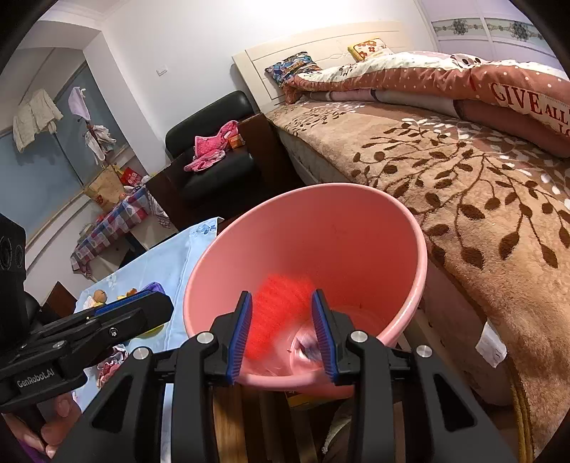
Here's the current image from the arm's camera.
closer one? the spot at pixel (x=174, y=238) / the spot at pixel (x=233, y=141)
Answer: Between the spot at pixel (x=174, y=238) and the spot at pixel (x=233, y=141), the one closer to the camera is the spot at pixel (x=174, y=238).
I need the actual distance from the spot at pixel (x=458, y=161) to the spot at pixel (x=174, y=238), not the on-screen one. Give it in metres.
Answer: Measured in 3D, the distance from the spot at pixel (x=458, y=161) to the spot at pixel (x=174, y=238) is 0.470 metres.
What depth does the camera see the spot at pixel (x=232, y=165) at, in metres?
Answer: The z-distance from the camera to the spot at pixel (x=232, y=165) is 1.272 metres.
